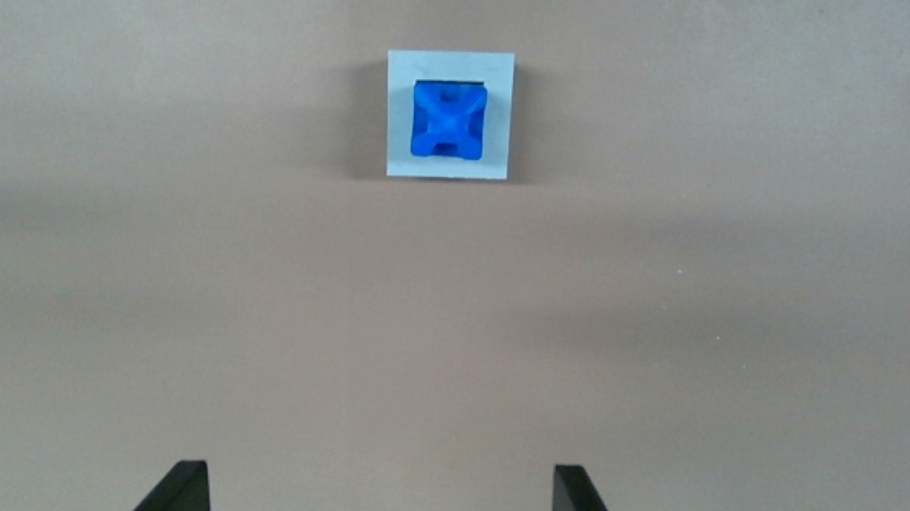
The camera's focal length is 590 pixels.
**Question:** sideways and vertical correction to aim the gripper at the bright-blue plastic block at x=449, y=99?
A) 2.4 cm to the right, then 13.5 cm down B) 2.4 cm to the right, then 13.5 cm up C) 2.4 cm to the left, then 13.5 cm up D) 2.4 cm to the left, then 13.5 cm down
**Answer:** B

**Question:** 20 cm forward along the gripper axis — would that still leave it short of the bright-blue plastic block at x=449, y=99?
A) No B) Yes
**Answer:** B

